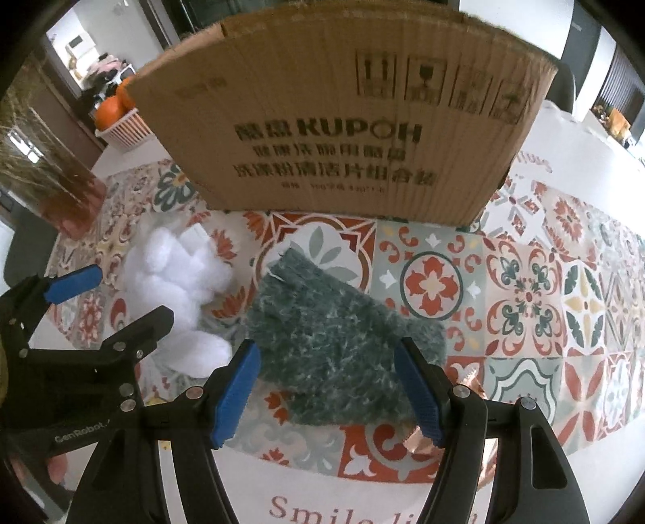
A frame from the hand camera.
- Along the viewing direction, how far away is point 435,88? (in millimetres) Tell me briefly.
- Approximately 78 mm.
- Along the viewing direction, how far away is point 268,468? (in millimetres) Tell me briefly.
- Approximately 141 mm.
- Along the viewing direction, how far away is point 390,433? (in millimetres) Tell me briefly.
- Approximately 142 mm.
- Along the viewing direction, how far away is point 405,146? (in millimetres) Tell me briefly.
- Approximately 117 mm.
